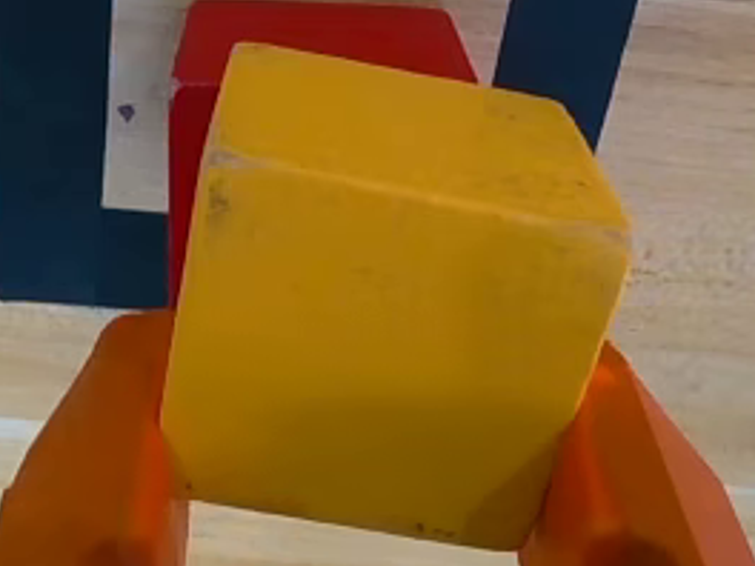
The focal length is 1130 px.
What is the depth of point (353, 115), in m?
0.119
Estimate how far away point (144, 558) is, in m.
0.103
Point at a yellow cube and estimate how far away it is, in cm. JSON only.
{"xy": [410, 252], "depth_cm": 10.8}
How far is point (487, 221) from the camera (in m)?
0.106
